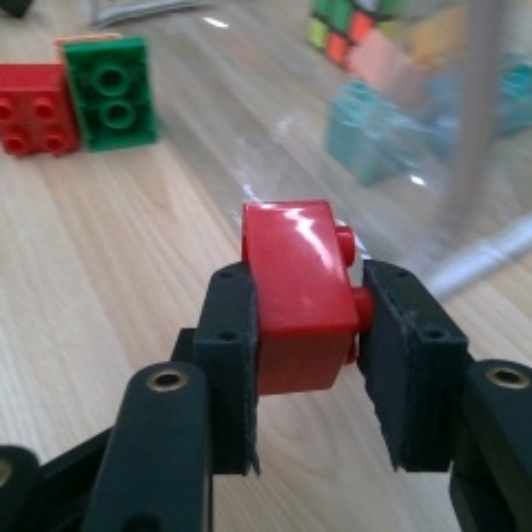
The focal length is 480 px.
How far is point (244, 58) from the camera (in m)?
0.27
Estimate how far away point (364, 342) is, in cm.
9.8
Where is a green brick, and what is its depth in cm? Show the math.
Position in the image: (111, 91)
Edges: (74, 98), (148, 88)
Size in the image = √((148 - 74)² + (98 - 88)²) = 75 px
Actual size ≈ 3.0 cm
Distance = focal length × actual size / size in the image = 480 × 3.0 / 75 = 19.2 cm
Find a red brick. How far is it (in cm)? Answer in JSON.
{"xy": [27, 107], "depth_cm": 19.3}
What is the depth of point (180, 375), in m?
0.07
